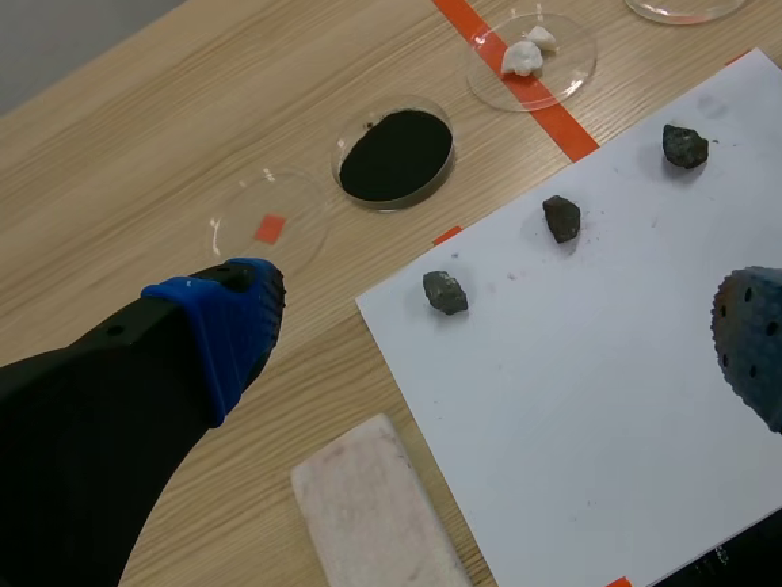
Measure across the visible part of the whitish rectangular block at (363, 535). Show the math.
Real size ≈ 6.5 cm
Edge pixels: (319, 558), (430, 502)
Size in pixels = sqrt((430 - 319)^2 + (558 - 502)^2) = 124 px
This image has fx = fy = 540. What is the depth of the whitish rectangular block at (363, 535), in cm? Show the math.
Distance = focal length * real size / size in pixels = 540 * 6.5 / 124 = 28.3 cm
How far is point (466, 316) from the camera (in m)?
0.315
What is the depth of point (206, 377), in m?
0.093
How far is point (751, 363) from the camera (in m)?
0.095
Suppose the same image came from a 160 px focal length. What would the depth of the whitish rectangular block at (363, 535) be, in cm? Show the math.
Distance = focal length * real size / size in pixels = 160 * 6.5 / 124 = 8.4 cm
